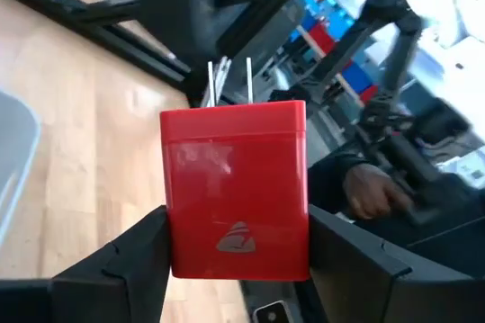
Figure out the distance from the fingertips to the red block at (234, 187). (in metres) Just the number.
0.021
